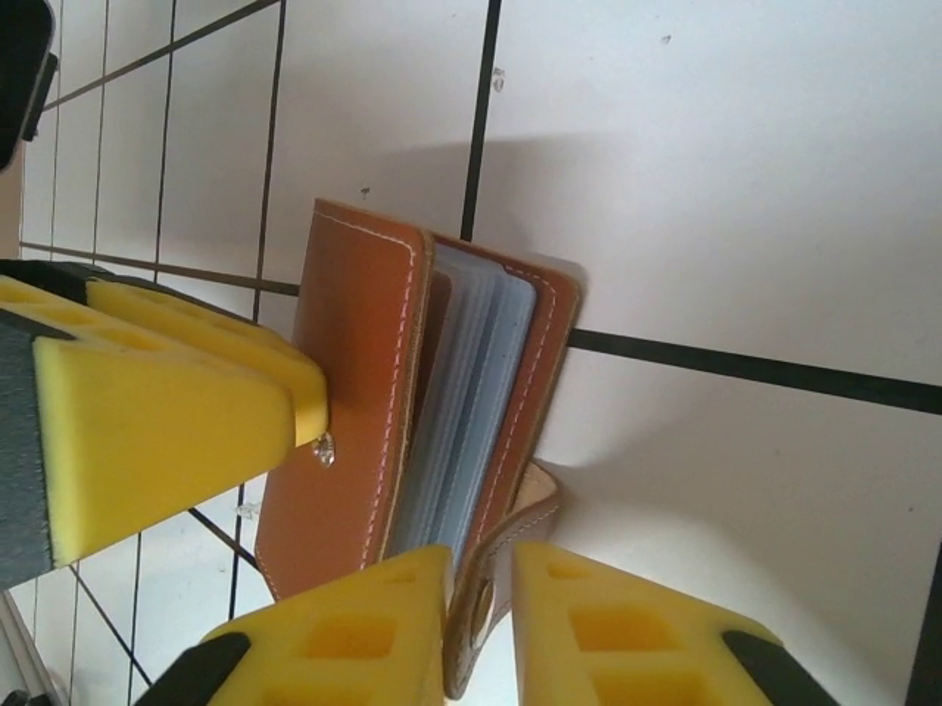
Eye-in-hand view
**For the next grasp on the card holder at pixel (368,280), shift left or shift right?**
left

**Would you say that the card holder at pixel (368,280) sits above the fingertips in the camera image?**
yes

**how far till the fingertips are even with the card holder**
1.6 inches

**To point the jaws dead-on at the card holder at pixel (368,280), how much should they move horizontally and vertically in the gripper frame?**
left by 0.9 inches / up by 1.4 inches

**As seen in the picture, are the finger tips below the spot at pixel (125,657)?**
no

